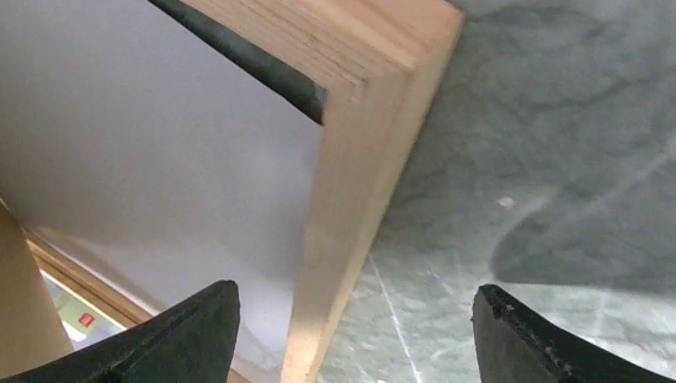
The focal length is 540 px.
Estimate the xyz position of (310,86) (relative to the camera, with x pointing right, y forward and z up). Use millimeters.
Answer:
(-7, 138, 26)

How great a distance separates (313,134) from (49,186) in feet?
0.807

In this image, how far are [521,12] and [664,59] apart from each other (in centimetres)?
2.5

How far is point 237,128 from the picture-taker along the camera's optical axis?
0.171m

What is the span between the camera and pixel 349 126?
0.353 feet

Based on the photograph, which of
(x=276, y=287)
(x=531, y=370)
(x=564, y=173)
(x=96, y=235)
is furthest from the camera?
(x=96, y=235)

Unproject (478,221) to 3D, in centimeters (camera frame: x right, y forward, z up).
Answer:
(3.7, 13.7, -0.8)

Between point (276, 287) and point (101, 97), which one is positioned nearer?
point (101, 97)

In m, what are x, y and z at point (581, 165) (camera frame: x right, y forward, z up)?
(0.050, 0.107, 0.005)

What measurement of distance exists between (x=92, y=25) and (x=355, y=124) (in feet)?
0.364

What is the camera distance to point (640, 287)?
12.0 cm

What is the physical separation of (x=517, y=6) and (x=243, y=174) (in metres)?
0.119

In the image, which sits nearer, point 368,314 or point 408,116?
point 408,116

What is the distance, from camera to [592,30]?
87 millimetres

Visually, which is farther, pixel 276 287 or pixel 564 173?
pixel 276 287

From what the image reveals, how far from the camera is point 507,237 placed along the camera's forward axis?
13.5 cm

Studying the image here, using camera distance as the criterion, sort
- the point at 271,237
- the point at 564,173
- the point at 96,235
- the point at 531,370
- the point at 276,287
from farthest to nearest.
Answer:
the point at 96,235 → the point at 276,287 → the point at 271,237 → the point at 564,173 → the point at 531,370

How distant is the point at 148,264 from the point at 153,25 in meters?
0.221

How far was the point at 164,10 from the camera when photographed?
149 millimetres

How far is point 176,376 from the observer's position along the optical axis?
0.103 metres

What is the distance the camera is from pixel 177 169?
0.711 feet

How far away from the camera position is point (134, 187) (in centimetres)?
25.7

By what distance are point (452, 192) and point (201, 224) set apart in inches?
5.70
